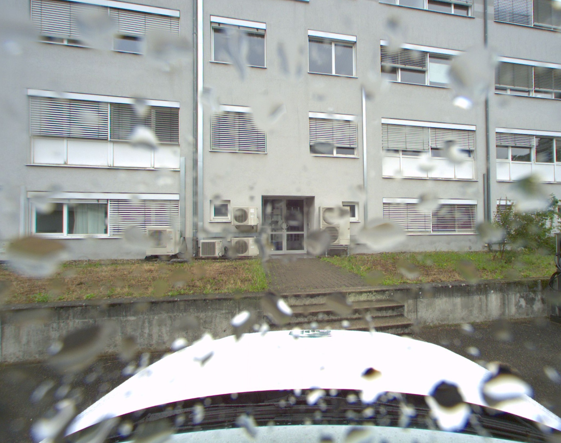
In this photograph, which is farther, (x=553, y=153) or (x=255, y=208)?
(x=553, y=153)

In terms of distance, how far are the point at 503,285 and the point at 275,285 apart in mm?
3880

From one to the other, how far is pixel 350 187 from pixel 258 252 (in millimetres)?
4175

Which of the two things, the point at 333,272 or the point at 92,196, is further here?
the point at 92,196

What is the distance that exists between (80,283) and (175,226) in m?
4.40

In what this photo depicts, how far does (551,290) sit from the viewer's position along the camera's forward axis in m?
3.90

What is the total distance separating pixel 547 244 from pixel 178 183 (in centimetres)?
1240

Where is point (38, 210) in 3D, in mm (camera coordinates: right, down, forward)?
(-7502, -306, 8916)

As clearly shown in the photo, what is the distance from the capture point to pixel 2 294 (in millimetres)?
4177

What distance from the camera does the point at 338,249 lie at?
9317 millimetres

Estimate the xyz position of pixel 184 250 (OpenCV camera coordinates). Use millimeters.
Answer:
(-3119, 956, 8899)

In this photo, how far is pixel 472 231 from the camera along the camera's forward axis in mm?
9997

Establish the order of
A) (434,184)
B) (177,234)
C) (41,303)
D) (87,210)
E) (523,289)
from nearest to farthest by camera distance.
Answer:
(41,303), (523,289), (177,234), (87,210), (434,184)

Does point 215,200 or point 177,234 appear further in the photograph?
point 215,200

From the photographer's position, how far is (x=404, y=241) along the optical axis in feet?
31.3

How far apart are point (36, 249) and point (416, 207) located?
42.3 feet

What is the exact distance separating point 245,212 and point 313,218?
2.55m

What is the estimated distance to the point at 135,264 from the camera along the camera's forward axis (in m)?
7.74

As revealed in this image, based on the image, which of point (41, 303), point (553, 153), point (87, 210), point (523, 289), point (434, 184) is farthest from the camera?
point (553, 153)

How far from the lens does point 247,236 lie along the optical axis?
9014 mm

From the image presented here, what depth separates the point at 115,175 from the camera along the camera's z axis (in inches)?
349

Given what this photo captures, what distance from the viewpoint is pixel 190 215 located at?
8.98 meters

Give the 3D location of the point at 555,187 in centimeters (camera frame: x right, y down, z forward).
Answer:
(1215, -149, 1023)
